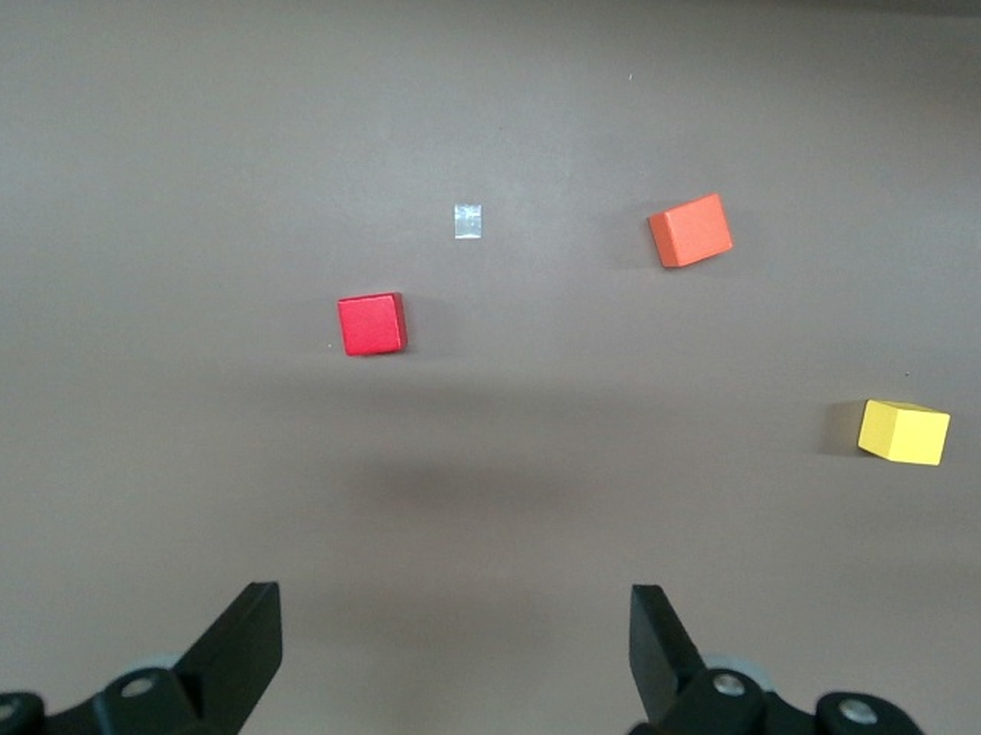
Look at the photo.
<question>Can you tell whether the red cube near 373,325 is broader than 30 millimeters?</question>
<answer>yep</answer>
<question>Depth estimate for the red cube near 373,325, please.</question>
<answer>518 millimeters</answer>
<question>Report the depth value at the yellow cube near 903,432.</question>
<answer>543 millimeters</answer>
